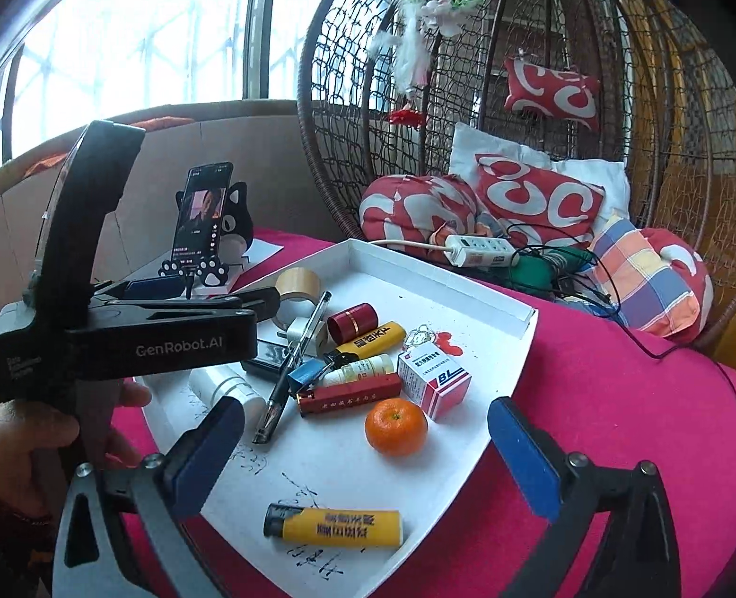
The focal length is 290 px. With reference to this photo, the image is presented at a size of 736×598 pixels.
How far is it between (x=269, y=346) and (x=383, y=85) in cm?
69.0

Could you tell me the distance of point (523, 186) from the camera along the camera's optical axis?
638mm

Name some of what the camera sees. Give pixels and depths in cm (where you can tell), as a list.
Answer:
- small medicine box [434,378]: 19.4 cm
- tray [506,371]
- red lighter [349,399]: 20.4 cm
- mandarin [396,426]: 16.5 cm

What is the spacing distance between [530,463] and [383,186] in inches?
18.57

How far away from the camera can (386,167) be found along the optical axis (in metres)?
0.649

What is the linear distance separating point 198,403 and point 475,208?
0.664 meters

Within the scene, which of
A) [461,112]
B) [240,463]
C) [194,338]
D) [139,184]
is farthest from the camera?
[461,112]

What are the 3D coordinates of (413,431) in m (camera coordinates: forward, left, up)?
(0.166, -0.028, -0.082)

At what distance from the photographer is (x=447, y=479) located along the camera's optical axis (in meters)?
0.160

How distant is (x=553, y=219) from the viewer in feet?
2.009

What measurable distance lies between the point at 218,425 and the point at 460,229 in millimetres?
498

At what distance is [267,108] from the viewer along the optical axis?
1.797ft

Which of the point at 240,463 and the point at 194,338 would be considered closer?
the point at 194,338

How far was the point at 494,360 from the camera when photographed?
25.2 cm

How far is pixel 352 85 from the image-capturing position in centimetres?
52.5

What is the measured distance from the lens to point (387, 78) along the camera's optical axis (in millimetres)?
591

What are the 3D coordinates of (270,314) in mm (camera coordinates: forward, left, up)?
(154, 53, -8)

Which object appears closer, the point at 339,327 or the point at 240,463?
the point at 240,463
